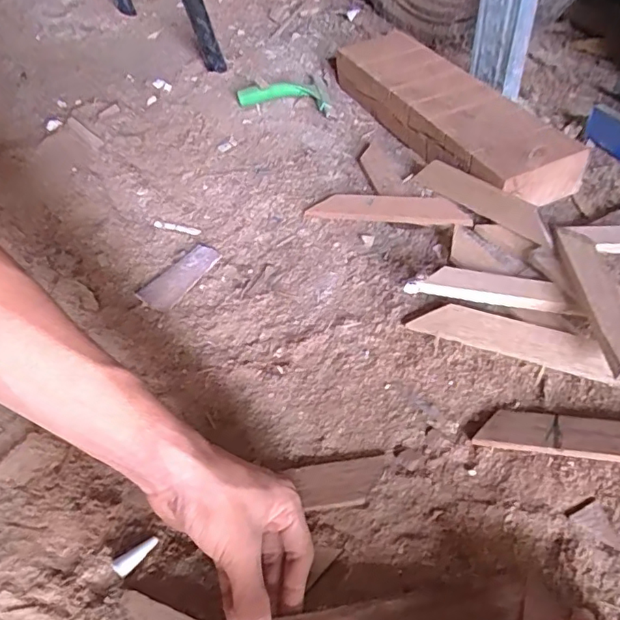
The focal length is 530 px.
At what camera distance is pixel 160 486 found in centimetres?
34.4

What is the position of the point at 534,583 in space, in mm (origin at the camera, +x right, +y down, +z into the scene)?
(161, 196, 374)

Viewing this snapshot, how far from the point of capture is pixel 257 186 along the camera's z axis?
2.466 ft

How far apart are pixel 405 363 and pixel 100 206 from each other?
0.487 m

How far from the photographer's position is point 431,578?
38.3 cm

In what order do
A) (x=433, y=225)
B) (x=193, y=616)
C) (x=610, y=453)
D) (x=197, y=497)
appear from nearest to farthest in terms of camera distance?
1. (x=197, y=497)
2. (x=193, y=616)
3. (x=610, y=453)
4. (x=433, y=225)

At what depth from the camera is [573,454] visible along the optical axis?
42.9 centimetres

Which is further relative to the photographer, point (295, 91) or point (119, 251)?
point (295, 91)

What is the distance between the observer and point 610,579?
14.63 inches

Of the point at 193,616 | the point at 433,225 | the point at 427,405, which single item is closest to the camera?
the point at 193,616

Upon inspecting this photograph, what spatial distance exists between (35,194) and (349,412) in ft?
1.866

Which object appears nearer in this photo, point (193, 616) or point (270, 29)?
point (193, 616)

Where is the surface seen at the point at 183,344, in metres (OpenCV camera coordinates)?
(-0.135, 0.037, 0.570)

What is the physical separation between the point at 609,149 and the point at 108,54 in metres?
0.977

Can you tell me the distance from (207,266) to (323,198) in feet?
0.607

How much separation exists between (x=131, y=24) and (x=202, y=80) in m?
0.389

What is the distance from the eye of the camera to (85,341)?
34.3cm

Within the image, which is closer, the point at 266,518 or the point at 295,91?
the point at 266,518

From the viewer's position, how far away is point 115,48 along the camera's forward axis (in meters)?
1.159

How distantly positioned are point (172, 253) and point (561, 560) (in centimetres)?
52.3

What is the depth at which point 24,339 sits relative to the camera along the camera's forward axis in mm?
326

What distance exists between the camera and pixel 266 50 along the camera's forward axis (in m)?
1.090

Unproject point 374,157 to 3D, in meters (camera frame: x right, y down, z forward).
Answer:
(0.094, -0.221, 0.776)
